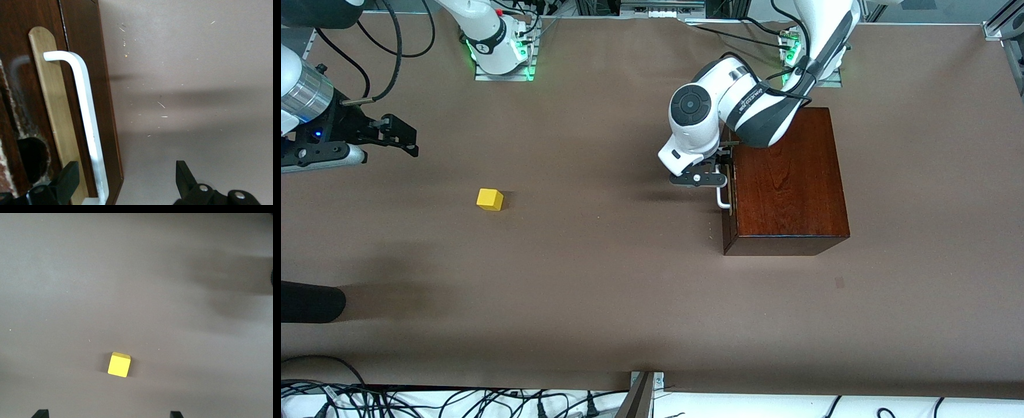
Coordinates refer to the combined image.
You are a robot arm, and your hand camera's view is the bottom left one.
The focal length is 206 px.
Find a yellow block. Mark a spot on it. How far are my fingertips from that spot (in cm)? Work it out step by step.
Where the fingertips would meet: at (111, 416), depth: about 16.4 cm
Yellow block: at (118, 365), depth: about 53.0 cm
Ahead = object depth - fingertip depth = 53.0 - 16.4 = 36.6 cm
Right of the fingertips: about -0.6 cm
Down from the fingertips: about 0.2 cm
Distance = sqrt(ahead^2 + right^2 + down^2) = sqrt(36.6^2 + (-0.6)^2 + 0.2^2) = 36.6 cm
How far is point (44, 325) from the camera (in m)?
0.561
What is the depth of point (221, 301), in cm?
54.4
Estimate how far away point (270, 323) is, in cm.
55.1
